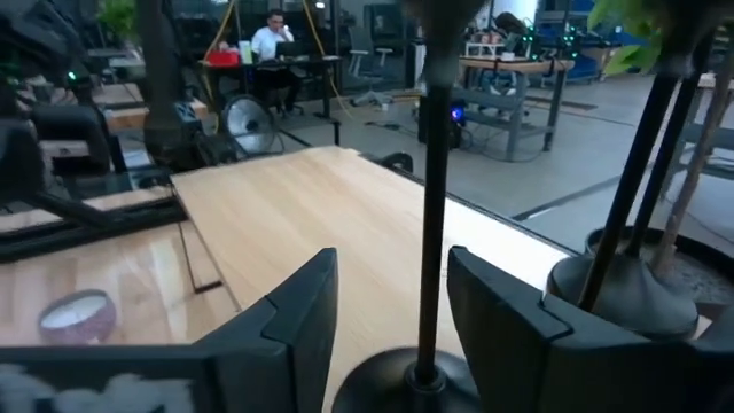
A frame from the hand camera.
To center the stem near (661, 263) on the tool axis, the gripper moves 25 cm right and 11 cm down.
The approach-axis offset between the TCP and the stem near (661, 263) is 19 cm.
